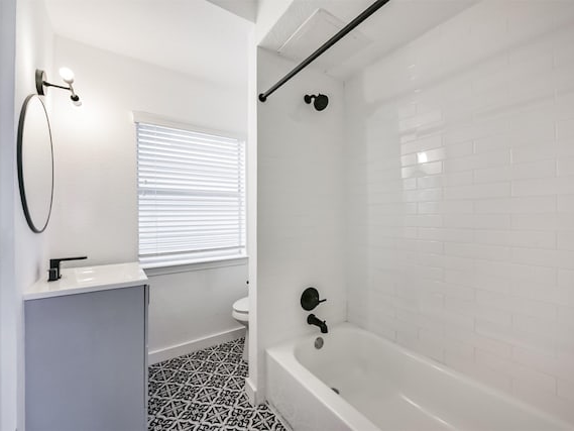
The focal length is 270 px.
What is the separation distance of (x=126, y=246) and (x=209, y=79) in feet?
5.29

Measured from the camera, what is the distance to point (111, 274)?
5.54 ft

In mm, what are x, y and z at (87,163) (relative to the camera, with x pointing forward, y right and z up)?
(2011, -1435, 379)

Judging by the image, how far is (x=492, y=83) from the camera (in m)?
1.27

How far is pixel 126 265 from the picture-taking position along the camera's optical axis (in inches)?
76.2

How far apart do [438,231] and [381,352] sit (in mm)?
914

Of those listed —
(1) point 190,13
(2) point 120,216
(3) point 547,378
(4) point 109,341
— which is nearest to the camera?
(3) point 547,378

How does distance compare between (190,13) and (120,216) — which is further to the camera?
(120,216)

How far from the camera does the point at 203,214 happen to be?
261cm

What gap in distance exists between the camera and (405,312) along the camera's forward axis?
5.55ft

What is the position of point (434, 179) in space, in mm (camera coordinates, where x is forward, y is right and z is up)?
(1513, 868, 213)

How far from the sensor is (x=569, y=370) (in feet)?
3.46

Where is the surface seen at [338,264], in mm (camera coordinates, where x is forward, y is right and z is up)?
(2077, 412, -390)

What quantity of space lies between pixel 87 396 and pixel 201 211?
154 centimetres

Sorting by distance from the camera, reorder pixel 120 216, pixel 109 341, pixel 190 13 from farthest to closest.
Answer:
pixel 120 216 → pixel 190 13 → pixel 109 341

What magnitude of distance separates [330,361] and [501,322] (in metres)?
1.08

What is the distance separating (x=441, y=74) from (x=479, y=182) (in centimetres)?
67

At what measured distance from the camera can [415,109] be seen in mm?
1613

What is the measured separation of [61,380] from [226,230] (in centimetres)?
161

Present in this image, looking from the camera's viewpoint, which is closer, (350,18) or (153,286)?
(350,18)

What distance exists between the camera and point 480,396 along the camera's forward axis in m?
1.28

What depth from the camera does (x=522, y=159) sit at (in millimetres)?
1169

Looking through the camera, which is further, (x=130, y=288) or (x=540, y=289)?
(x=130, y=288)
